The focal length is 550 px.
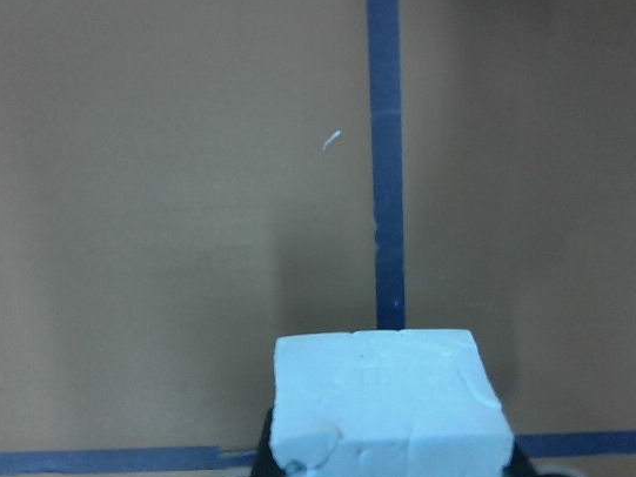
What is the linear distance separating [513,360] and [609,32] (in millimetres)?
113

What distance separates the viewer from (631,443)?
196 millimetres

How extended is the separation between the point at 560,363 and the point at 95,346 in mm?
165

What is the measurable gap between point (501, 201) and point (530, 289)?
0.03 m

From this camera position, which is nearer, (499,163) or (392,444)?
(392,444)

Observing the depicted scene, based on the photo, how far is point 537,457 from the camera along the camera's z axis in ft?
0.65

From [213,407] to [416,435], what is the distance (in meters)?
0.09

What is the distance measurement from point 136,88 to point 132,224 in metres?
0.04

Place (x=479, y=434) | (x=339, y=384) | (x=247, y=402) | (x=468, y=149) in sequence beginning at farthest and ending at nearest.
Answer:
1. (x=247, y=402)
2. (x=468, y=149)
3. (x=339, y=384)
4. (x=479, y=434)

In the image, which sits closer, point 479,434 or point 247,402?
point 479,434

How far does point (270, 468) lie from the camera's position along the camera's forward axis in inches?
4.87

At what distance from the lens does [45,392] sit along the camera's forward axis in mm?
200

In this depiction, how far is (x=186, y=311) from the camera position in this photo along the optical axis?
0.19 m

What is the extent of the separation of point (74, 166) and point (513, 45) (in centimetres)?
14.7

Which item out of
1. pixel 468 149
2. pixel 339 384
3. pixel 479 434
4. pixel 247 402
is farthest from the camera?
pixel 247 402

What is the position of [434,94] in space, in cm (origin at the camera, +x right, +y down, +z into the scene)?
(3.7, -4.6, 17.4)

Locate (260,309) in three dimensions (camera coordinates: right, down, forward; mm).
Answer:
(-20, 25, 191)

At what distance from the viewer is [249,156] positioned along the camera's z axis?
180mm

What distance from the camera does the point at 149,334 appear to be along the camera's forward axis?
0.637 feet

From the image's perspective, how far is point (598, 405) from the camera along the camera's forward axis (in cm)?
19.4

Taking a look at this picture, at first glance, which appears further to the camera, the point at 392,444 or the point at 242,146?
the point at 242,146

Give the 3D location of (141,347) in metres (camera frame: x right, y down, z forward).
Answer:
(-0.062, 0.039, 0.195)

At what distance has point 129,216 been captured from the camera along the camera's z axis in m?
0.19
